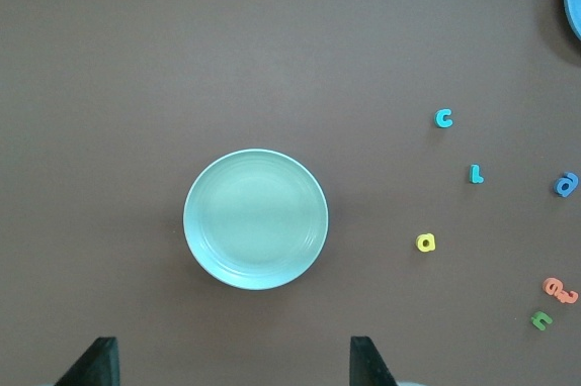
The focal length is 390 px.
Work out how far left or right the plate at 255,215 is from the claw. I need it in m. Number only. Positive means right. 0.003
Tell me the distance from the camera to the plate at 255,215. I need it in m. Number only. 0.555
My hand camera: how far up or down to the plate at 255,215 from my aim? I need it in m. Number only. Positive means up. 0.002
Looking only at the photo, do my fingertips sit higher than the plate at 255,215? no
